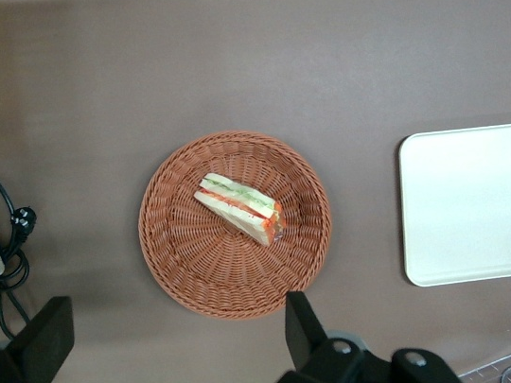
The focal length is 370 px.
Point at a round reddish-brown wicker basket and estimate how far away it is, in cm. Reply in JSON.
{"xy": [178, 265], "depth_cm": 59.4}
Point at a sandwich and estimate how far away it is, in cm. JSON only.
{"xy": [239, 210], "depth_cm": 51.1}
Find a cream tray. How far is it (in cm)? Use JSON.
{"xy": [471, 210], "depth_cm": 62.8}
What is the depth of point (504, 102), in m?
0.616
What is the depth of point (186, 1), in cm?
58.0
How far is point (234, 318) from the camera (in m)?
0.566
